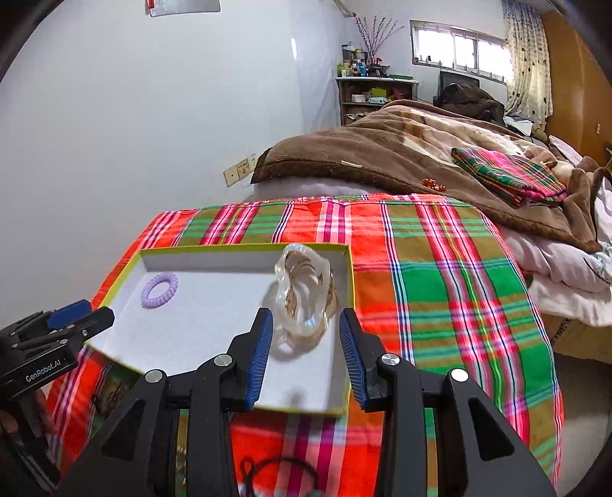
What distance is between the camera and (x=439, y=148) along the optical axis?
0.593 m

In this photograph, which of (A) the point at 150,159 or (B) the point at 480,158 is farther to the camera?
(A) the point at 150,159

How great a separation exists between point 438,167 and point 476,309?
0.425 metres

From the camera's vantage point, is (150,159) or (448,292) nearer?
(448,292)

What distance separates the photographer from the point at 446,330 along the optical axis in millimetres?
173

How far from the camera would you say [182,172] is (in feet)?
2.869

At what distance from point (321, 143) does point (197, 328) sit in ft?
1.425

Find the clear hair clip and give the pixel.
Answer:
[306, 294]

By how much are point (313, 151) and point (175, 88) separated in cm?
77.2

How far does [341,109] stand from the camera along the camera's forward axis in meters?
1.946

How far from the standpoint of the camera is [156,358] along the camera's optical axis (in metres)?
0.182

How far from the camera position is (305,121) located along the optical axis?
1542 millimetres

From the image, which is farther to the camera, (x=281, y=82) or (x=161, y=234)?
(x=281, y=82)

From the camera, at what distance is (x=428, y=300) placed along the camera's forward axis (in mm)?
198

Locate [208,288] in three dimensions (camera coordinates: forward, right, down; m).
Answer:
(0.243, -0.107, 0.035)

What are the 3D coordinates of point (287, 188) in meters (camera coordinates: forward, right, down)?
(0.444, -0.034, -0.132)

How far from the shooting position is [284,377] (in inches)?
6.50

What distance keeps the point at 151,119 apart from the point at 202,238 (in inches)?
29.91
